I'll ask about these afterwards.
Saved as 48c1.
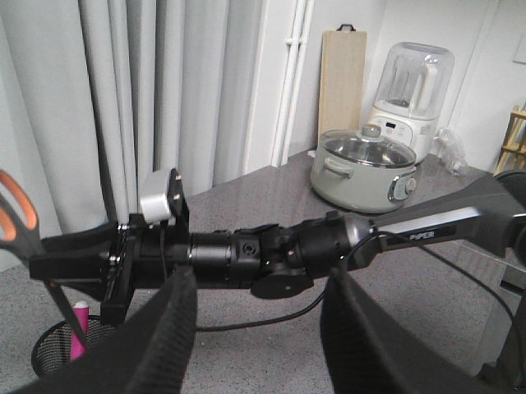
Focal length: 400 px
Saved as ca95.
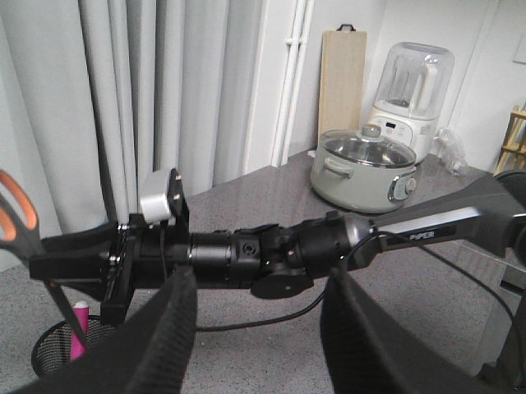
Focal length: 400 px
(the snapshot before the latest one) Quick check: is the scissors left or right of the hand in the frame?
left
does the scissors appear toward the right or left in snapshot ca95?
left
